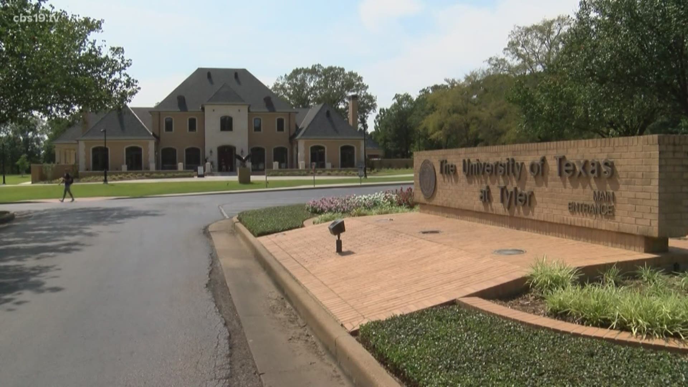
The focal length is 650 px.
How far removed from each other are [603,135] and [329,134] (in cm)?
3909

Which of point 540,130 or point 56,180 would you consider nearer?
point 540,130

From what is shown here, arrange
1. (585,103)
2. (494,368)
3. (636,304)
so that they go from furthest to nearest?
(585,103)
(636,304)
(494,368)

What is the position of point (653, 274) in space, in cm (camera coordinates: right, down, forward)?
(366, 96, 770)

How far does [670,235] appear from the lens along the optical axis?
332 inches

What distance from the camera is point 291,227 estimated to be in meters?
16.0

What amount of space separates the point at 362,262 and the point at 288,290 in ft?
4.60

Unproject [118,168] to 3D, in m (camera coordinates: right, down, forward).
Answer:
(-23.28, -2.54, 67.31)

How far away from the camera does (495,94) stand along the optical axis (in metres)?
57.8

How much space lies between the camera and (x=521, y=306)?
6984 mm

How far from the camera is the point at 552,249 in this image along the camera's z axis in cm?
952

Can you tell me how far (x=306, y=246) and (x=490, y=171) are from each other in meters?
3.92

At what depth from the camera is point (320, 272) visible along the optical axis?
32.8 feet

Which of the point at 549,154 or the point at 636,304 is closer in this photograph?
the point at 636,304

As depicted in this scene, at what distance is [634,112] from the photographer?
26.1 metres

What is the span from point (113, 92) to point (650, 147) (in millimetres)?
29538

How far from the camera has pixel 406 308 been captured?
7.14 m

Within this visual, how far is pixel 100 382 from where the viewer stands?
19.3 feet

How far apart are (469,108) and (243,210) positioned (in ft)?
132

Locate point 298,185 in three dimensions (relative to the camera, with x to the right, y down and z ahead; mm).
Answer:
(-3157, -532, 45000)

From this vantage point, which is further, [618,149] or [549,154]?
[549,154]

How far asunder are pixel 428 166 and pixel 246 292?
7.15m

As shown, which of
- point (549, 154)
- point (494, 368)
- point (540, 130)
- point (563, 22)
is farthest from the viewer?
point (563, 22)
